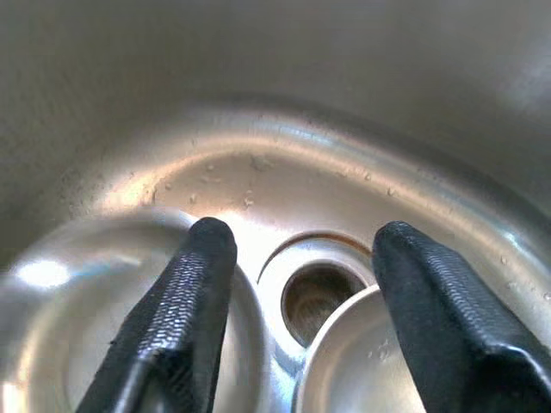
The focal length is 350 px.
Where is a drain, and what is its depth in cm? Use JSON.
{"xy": [318, 287], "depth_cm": 27.8}
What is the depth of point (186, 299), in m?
0.06
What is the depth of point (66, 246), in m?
0.24
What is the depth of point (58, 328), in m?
0.22
